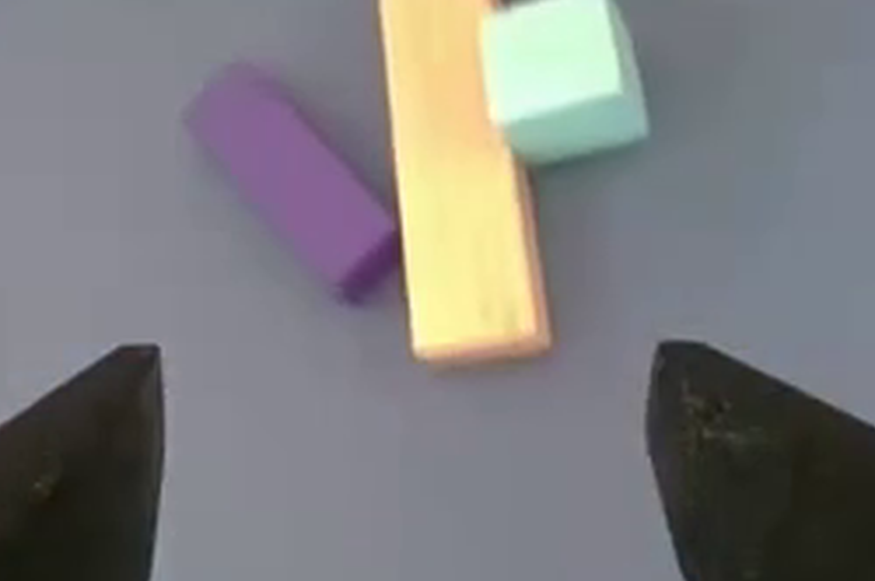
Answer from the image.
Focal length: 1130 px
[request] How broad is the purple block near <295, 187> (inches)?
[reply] Roughly 1.0 in.
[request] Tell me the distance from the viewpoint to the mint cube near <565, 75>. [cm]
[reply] Estimated at 24.6 cm.
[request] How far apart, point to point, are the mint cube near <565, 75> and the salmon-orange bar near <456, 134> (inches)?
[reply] About 1.3 in apart.
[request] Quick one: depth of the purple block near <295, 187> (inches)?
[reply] It's 11.4 in away.
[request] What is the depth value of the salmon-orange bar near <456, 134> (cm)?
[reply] Somewhere near 26.8 cm.
